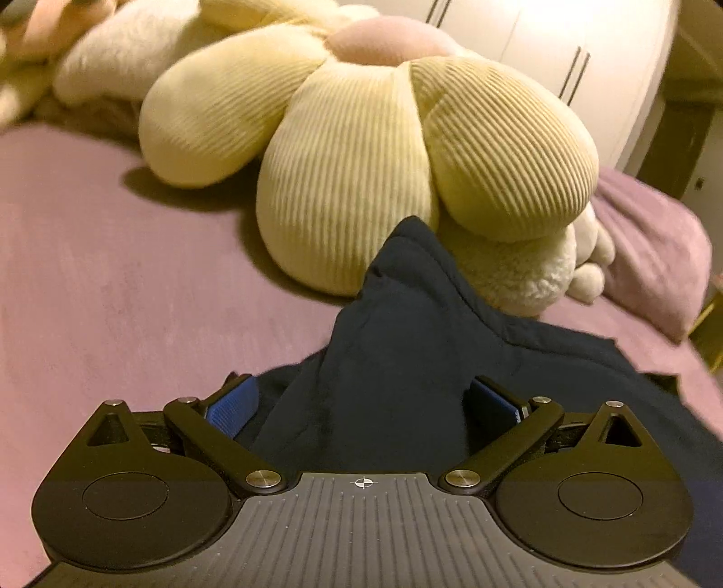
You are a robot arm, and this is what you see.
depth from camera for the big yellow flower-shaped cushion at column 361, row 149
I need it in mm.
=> Roughly 217 mm from the viewpoint.
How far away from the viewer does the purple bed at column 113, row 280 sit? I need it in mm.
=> 180 mm or so.
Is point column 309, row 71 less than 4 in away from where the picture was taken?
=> no
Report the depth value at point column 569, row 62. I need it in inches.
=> Its depth is about 46.3 in.
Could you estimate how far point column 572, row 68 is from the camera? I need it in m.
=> About 1.189 m from the camera.
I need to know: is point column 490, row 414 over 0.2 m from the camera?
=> no
